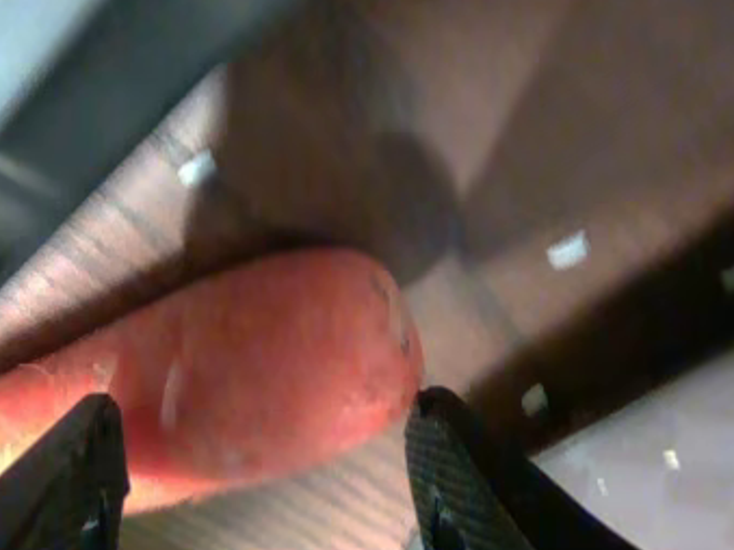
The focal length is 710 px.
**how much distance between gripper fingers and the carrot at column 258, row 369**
0.8 cm

